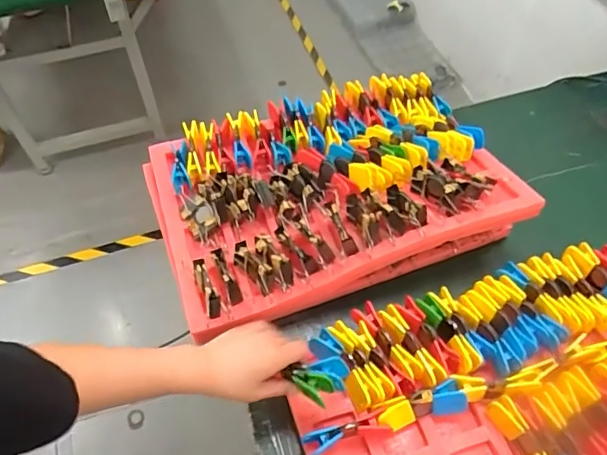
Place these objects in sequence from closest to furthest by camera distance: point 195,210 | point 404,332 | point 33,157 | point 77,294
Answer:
point 404,332, point 195,210, point 77,294, point 33,157

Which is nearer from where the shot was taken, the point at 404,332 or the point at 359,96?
the point at 404,332

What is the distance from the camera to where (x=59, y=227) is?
66.72 inches

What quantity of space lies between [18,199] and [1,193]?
9.3 cm

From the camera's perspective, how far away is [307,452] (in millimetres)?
570

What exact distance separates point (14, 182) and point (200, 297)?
4.798 feet

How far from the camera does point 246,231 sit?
726 millimetres

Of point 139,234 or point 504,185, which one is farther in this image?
point 139,234

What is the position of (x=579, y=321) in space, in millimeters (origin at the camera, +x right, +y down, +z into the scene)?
(354, 120, 659)

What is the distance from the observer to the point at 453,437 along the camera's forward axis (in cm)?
60.6

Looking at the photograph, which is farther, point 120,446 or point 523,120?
point 120,446

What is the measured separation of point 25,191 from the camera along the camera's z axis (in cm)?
176.1

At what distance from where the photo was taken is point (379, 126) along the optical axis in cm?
78.7

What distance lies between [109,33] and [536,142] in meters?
1.28

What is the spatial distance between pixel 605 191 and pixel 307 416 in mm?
640

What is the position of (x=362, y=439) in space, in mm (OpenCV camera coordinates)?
(70, 254, 605)

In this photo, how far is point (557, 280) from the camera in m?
0.69

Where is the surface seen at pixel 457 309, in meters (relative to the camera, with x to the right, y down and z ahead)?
(0.200, 0.106, 0.661)

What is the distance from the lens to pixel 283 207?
71.4cm

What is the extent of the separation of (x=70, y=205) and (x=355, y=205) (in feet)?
4.64

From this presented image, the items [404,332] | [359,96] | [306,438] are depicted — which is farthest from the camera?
[359,96]

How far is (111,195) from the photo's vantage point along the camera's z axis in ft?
6.16

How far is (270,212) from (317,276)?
127 mm
